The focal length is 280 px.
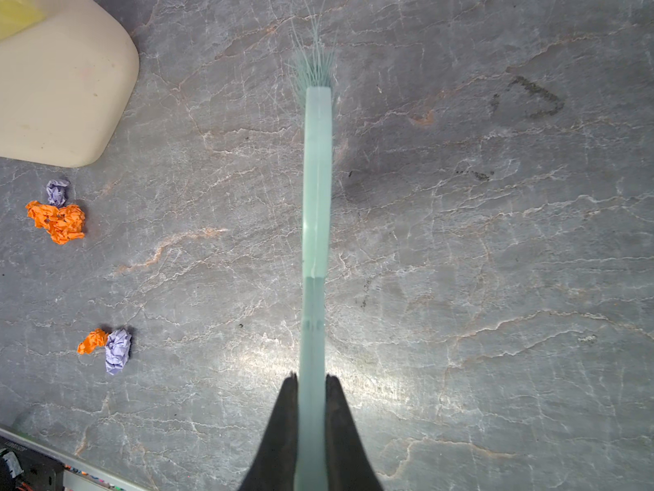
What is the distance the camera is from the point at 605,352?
22.1cm

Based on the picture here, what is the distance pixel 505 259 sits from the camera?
0.767 ft

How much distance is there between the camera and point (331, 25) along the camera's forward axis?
262 millimetres

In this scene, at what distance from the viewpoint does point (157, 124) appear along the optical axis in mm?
314

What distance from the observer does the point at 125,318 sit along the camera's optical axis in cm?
33.2

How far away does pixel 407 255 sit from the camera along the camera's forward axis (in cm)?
25.1

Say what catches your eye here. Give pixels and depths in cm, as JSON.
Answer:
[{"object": "brush", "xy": [316, 191], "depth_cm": 9.6}]

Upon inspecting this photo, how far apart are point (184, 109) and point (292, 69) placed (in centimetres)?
13.6

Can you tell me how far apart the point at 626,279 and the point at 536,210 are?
7.3 centimetres

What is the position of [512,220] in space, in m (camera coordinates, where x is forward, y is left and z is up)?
(0.232, -0.148, 0.019)

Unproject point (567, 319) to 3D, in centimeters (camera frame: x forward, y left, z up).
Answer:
(22.5, -18.3, -5.3)

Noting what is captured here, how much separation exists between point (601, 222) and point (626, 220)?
0.048ft

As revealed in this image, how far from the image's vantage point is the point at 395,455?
25.8cm

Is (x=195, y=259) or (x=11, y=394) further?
(x=11, y=394)

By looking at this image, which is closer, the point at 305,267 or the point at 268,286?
the point at 305,267

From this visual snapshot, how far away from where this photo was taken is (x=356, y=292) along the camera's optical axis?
26.3cm

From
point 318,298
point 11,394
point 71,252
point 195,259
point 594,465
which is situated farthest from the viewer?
point 11,394

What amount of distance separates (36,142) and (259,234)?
0.25 metres
